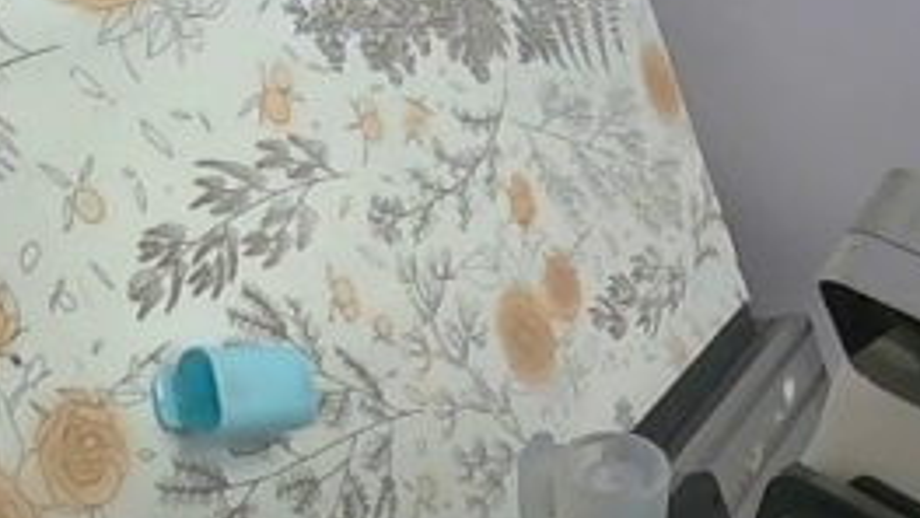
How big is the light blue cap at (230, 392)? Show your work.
Physical span ≈ 4.4 cm
Edges: (152, 392), (316, 392)
Span in pixels = 316 − 152 = 164 px
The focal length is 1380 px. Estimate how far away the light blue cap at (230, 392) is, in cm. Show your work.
Depth = focal length × physical span / span in pixels = 1380 × 4.4 / 164 = 37.0 cm
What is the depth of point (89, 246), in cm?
34.5
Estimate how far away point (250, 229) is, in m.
0.400
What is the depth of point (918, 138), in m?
0.717
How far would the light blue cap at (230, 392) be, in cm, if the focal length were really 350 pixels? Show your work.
Depth = focal length × physical span / span in pixels = 350 × 4.4 / 164 = 9.4 cm
